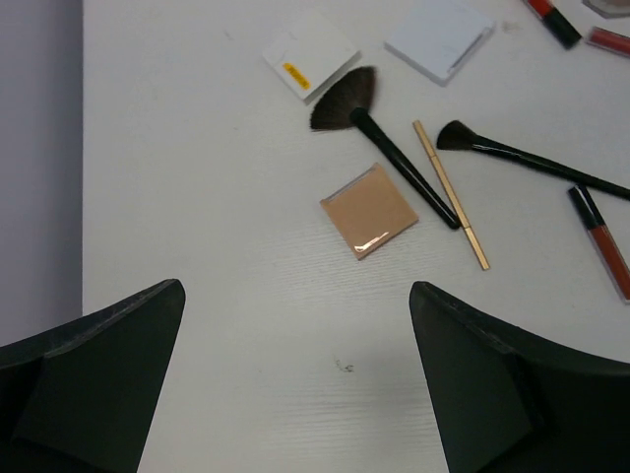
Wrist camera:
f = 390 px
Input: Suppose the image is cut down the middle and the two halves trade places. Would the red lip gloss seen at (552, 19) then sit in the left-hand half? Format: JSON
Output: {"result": "yes"}
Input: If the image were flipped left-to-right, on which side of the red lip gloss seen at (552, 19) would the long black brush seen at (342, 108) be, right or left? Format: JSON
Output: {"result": "right"}
